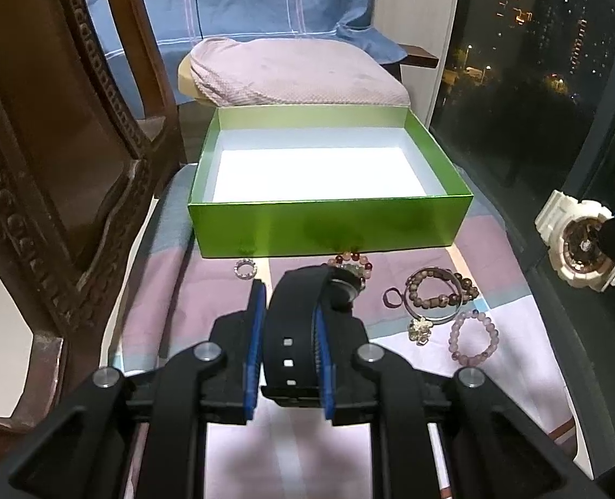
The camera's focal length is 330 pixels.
1. Camera-to-pixel 302,290 range?
A) 55 millimetres
B) 116 millimetres
C) 38 millimetres
D) 80 millimetres
B
2. What is the true 3D distance from pixel 452,217 to pixel 259,62?
A) 802 millimetres
B) 431 millimetres
C) 1495 millimetres
D) 2785 millimetres
B
3. What's the z-distance of pixel 159,326 from the camera?
A) 244 millimetres
B) 440 millimetres
C) 792 millimetres
D) 1428 millimetres
A
4. what depth is pixel 259,62 at
A) 520 millimetres
B) 346 millimetres
C) 781 millimetres
A
5. How far from the camera would you say pixel 564,266 is?
A) 229 millimetres
B) 129 millimetres
B
6. I'd like the distance from the camera to pixel 452,217.
A) 319 millimetres
B) 159 millimetres
C) 226 millimetres
A
7. distance from camera to pixel 303,306?
A) 189 millimetres
B) 330 millimetres
C) 108 millimetres
C
8. what is distance of pixel 531,161 to the camera
A) 386 millimetres
B) 814 millimetres
B
